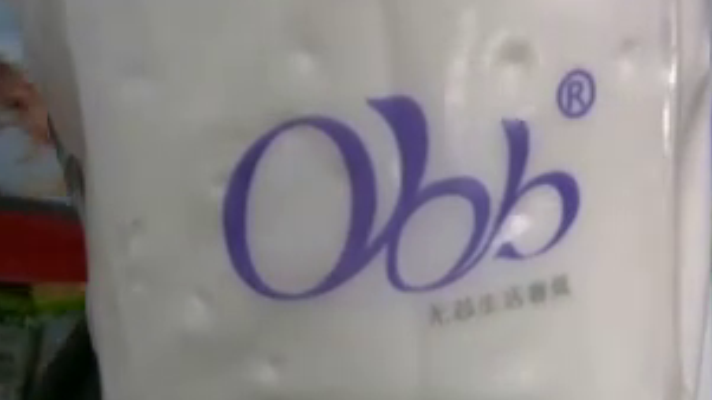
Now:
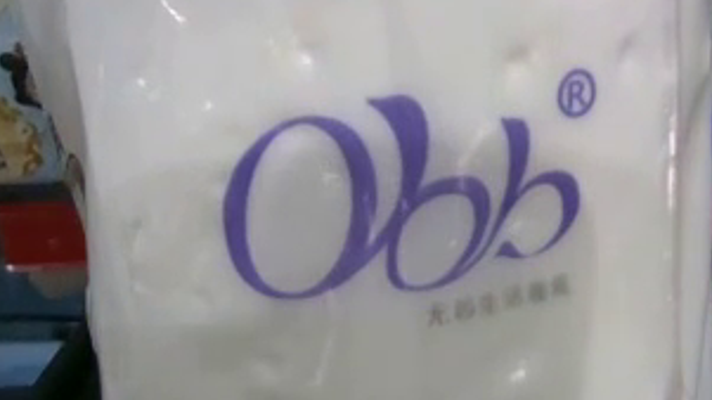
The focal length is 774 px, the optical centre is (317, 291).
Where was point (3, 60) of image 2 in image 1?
out of view
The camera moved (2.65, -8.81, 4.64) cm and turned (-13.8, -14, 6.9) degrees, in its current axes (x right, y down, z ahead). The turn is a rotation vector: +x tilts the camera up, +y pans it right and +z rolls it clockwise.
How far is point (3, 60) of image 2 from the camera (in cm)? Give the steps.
Match in image 1: out of view, so can't triangulate
Estimated depth ~ 30.9 cm
